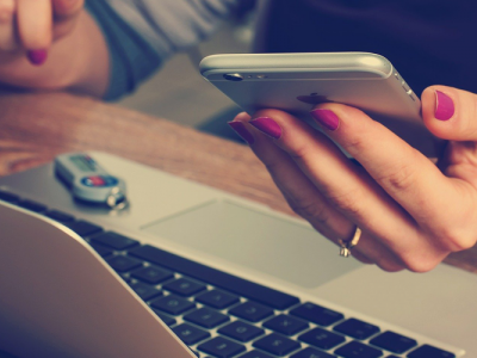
I need to know if the spacebar key at (215, 277) is closer than 200 mm to the camera. (yes/no)

No

From this vantage point, how far off is the spot at pixel (49, 307)?

Relative to the camera, the spot at pixel (49, 307) sits at a depth of 362 mm.

Tell me the distance between the camera and the spot at pixel (200, 235).

The camera sees the spot at pixel (200, 235) at a depth of 515 mm.

what is distance of the spot at pixel (339, 166) to the camera

The distance from the camera to the spot at pixel (339, 166) is 428 mm.

At what distance from the camera does the spot at pixel (458, 278) appear?

The distance between the lens and the spot at pixel (458, 278) is 488 mm.

